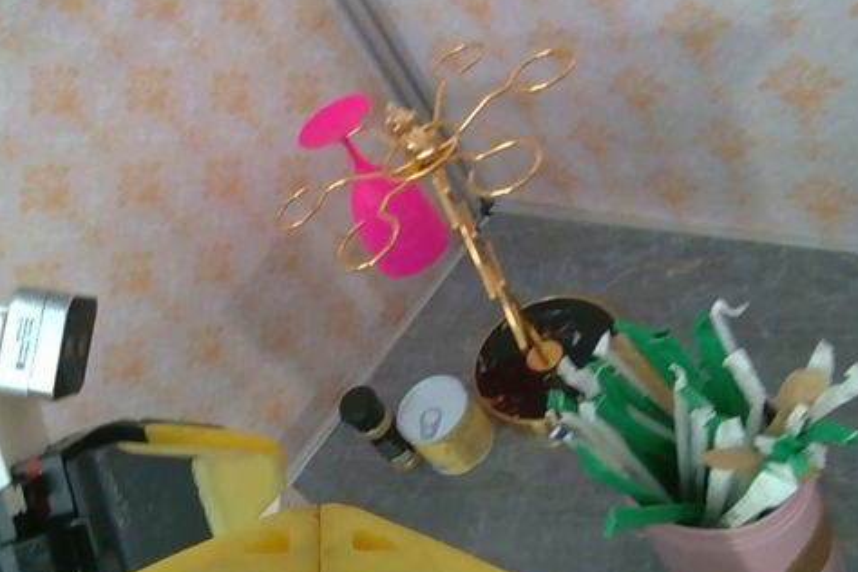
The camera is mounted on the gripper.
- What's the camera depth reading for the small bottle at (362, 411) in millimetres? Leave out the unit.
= 670
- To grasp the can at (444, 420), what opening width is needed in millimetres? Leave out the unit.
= 94
